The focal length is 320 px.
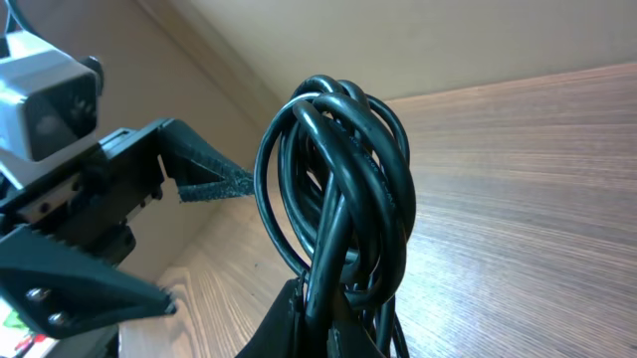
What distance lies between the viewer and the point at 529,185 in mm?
343

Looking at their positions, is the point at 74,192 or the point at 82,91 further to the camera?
the point at 74,192

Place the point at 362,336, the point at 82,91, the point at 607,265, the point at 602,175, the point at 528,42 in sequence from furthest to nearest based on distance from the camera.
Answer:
1. the point at 528,42
2. the point at 602,175
3. the point at 607,265
4. the point at 82,91
5. the point at 362,336

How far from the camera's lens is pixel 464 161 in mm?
428

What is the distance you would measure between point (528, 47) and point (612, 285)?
0.316m

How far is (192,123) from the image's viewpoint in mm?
916

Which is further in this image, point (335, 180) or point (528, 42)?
point (528, 42)

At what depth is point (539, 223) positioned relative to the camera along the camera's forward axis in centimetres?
30.9

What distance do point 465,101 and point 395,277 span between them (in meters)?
0.496

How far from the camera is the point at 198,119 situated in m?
0.922

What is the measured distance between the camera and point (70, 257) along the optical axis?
0.482 ft

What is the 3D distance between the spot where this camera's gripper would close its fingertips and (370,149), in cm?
4.7

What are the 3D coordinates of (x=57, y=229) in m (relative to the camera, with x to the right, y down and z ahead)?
(-0.148, 0.029, 0.183)

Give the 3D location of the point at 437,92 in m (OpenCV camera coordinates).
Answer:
(0.220, -0.154, 0.579)

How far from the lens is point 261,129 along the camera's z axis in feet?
3.307

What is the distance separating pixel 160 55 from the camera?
2.833 feet

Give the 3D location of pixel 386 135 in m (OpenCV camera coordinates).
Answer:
(0.019, -0.012, 0.087)

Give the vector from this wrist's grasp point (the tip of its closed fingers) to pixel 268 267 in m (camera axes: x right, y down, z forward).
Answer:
(-0.083, 0.123, 0.479)

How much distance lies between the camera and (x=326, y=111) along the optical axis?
3.89 inches

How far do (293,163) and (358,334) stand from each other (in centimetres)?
6.2

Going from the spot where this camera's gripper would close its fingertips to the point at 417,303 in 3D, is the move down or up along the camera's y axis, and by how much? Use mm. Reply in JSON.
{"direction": "down", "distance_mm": 97}

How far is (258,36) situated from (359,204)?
81.6 cm

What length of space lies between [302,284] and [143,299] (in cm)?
10.0

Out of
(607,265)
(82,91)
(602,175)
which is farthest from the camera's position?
(602,175)

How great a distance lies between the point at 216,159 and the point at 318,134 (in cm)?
14.8

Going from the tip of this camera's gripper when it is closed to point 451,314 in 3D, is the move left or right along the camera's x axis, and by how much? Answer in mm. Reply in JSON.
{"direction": "right", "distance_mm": 131}
